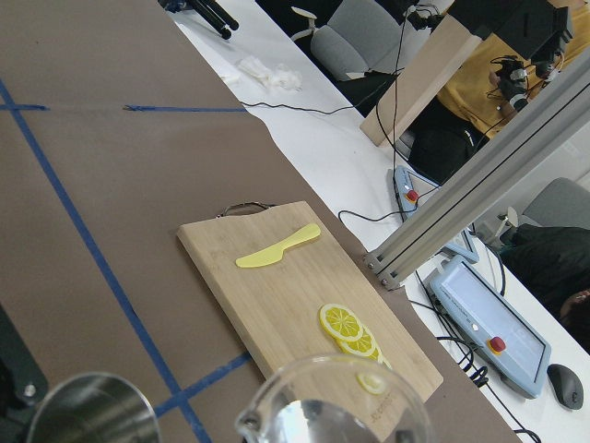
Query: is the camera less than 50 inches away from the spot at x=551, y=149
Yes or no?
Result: Yes
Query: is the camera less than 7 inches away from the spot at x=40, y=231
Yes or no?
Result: No
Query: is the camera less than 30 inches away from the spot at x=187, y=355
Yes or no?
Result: Yes
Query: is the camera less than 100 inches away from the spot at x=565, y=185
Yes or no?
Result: Yes
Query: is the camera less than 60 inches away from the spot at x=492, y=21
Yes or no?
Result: Yes
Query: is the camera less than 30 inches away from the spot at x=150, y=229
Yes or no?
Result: Yes
